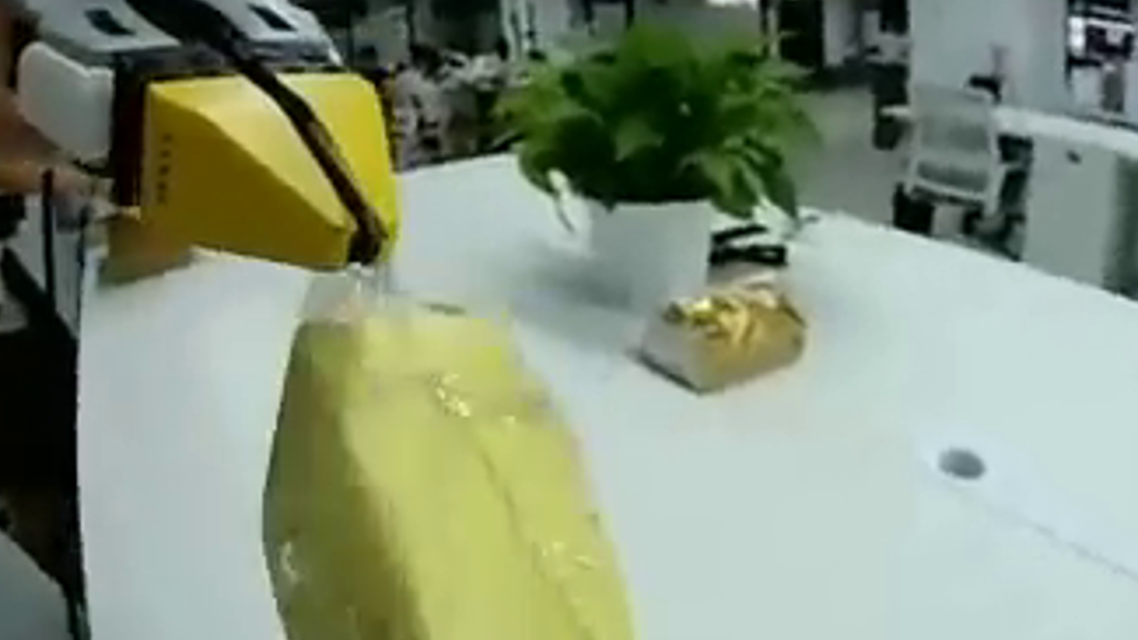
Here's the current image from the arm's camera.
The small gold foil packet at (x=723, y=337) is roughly 9 cm across.
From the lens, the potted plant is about 75 cm away.
